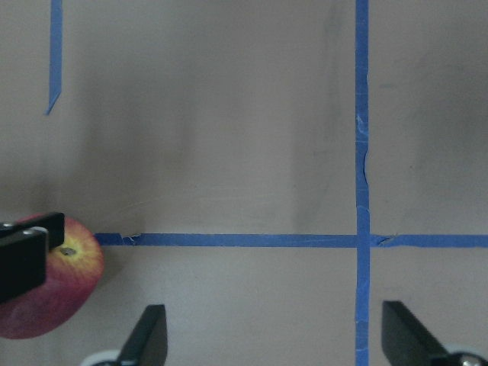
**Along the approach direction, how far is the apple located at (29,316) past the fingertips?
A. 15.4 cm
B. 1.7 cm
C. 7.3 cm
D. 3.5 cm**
D

